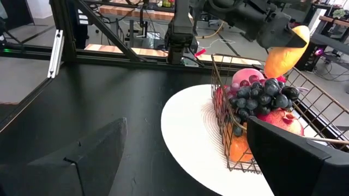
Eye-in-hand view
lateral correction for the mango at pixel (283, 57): Right.
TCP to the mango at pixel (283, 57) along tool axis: 25.2 cm.
